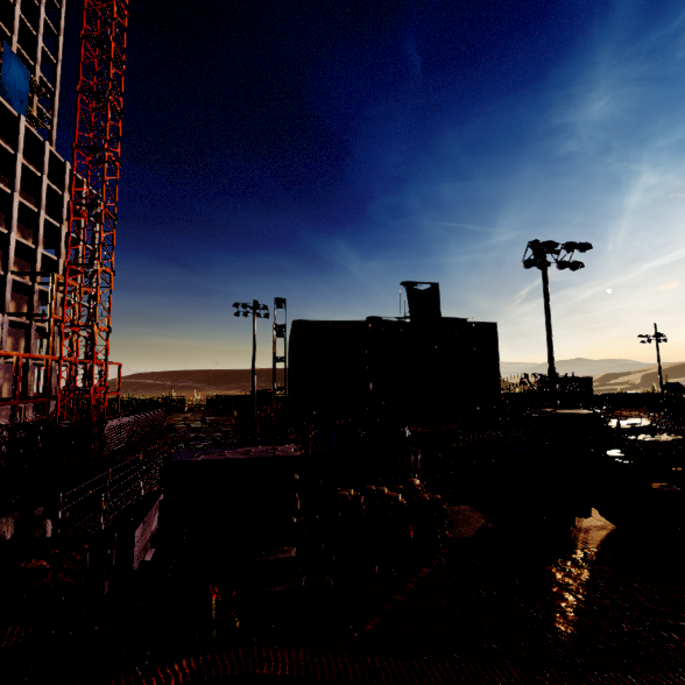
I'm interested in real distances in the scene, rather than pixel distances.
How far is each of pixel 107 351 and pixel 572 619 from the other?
34764mm

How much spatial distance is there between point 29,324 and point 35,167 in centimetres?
2120

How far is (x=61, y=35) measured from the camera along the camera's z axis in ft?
165

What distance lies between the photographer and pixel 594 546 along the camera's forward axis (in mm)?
11830

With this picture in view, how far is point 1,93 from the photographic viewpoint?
1472 inches

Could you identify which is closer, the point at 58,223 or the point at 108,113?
the point at 108,113

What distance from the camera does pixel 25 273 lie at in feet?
118

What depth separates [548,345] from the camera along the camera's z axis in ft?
53.9

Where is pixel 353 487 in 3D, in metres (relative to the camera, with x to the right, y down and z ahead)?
(0.83, 10.46, 26.96)

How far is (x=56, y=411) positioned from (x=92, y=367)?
4.08 meters

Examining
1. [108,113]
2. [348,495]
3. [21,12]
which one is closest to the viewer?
[348,495]

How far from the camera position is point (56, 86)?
1940 inches

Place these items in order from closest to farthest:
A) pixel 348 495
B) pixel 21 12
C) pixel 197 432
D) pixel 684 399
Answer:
pixel 348 495
pixel 197 432
pixel 684 399
pixel 21 12

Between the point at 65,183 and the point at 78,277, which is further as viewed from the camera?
the point at 78,277

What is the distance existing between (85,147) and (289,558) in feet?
119

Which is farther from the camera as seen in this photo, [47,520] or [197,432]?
[197,432]

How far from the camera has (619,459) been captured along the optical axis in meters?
11.5

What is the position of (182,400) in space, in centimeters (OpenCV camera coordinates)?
(-2688, 974, 6316)

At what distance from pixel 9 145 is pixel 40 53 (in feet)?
48.1

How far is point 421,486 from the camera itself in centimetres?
1426

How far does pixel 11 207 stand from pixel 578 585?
49976 millimetres

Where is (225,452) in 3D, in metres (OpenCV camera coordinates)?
(-3.95, 3.73, 12.71)

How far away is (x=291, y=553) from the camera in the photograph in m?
10.2
